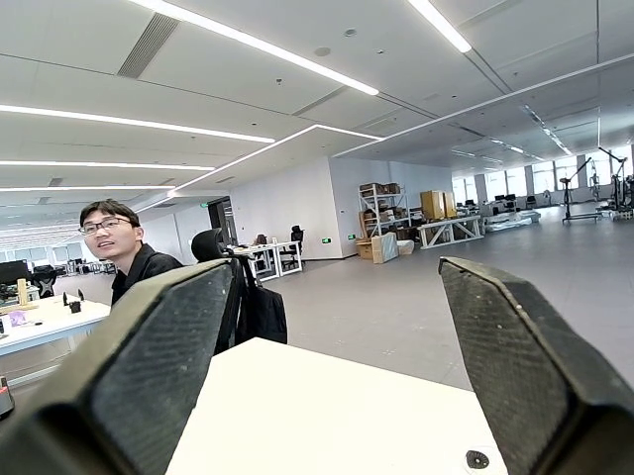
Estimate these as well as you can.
The picture puts point (188, 396) at a depth of 0.07 metres.
Between point (163, 374) and point (222, 305), the more distant from the lens is point (222, 305).
Comparing point (522, 447) with point (467, 338), the object at greater depth is point (467, 338).
Seen from the camera, point (288, 360) lies at a depth of 0.70 metres.
